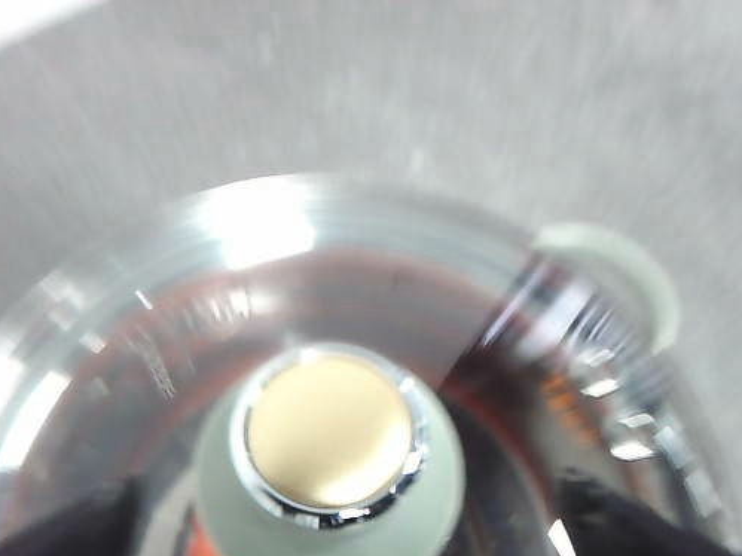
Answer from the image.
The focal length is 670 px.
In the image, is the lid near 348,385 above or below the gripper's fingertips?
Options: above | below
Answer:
above
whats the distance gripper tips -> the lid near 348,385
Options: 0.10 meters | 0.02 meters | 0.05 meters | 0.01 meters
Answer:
0.05 meters
